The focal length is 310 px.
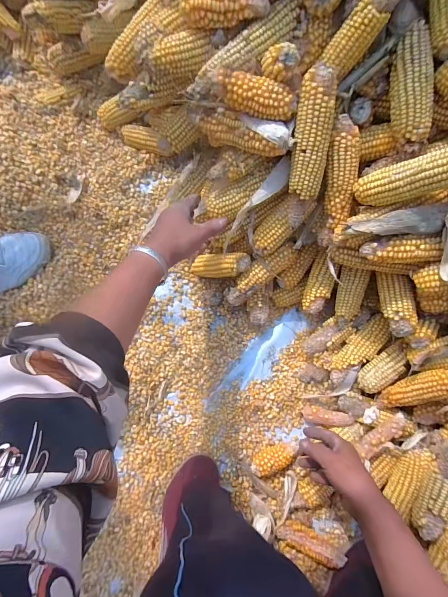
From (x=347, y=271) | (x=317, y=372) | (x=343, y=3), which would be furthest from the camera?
(x=317, y=372)

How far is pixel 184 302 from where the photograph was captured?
64.5 cm

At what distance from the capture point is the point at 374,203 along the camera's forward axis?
0.424 meters

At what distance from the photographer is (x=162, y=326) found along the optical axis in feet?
2.084

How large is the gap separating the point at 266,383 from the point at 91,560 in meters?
0.456

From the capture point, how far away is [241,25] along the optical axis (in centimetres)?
40.0

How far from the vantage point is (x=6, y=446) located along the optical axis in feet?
0.575

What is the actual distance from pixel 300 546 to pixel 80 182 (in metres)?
0.824

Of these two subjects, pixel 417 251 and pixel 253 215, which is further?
pixel 253 215

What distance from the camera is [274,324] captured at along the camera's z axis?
646 mm

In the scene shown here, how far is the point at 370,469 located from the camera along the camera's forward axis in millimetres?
556

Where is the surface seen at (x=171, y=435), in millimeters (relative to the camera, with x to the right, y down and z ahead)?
(-104, 272, 608)

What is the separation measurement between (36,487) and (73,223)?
0.551 metres

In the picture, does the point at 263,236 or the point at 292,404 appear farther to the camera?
the point at 292,404

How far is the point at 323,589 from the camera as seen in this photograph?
0.582 m

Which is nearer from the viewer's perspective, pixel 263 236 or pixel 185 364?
pixel 263 236

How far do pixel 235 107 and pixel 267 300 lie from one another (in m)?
0.334

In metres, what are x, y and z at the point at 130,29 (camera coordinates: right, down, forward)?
(-0.137, -0.396, 0.450)

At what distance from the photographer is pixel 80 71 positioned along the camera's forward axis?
674 millimetres

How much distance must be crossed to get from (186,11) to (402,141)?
1.050 ft

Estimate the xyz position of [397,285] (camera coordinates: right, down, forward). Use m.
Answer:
(0.281, -0.021, 0.493)

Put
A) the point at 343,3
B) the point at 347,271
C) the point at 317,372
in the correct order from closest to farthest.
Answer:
the point at 343,3
the point at 347,271
the point at 317,372

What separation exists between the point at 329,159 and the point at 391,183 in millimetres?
91
